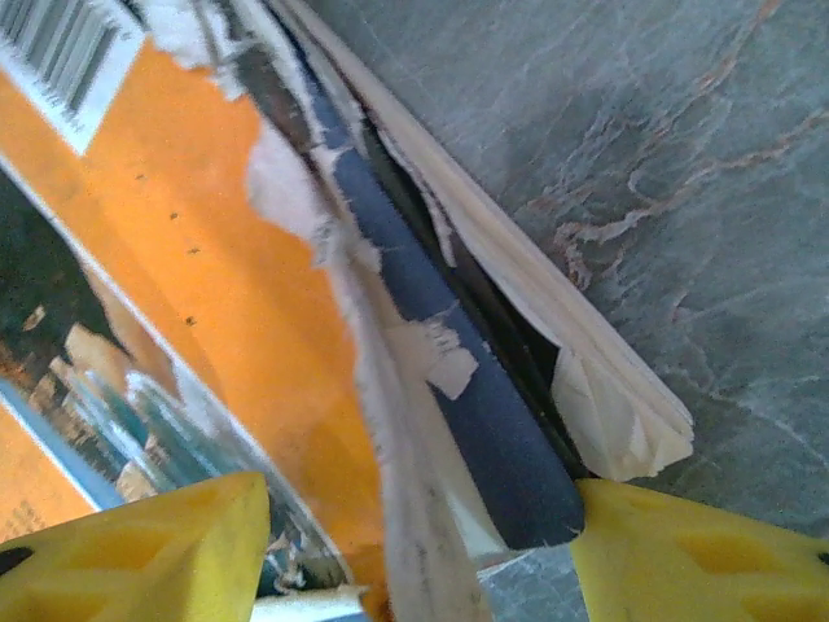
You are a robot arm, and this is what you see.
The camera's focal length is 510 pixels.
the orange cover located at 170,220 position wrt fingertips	1.9 in left, 1.8 in up, 0.9 in forward
